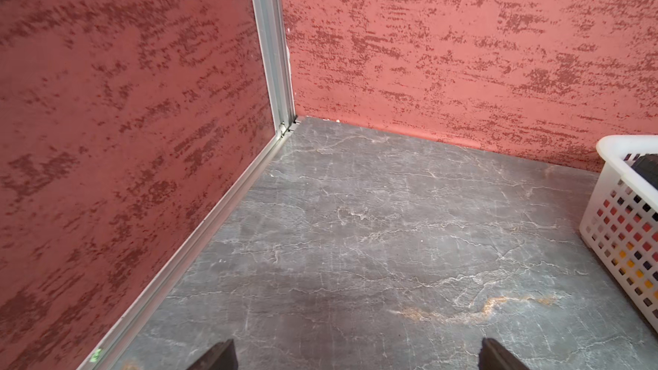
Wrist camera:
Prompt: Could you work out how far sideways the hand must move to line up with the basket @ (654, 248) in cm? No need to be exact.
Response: 27 right

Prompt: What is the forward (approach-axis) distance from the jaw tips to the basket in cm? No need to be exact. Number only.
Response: 12

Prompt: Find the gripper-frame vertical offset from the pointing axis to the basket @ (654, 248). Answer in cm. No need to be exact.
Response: 4 down

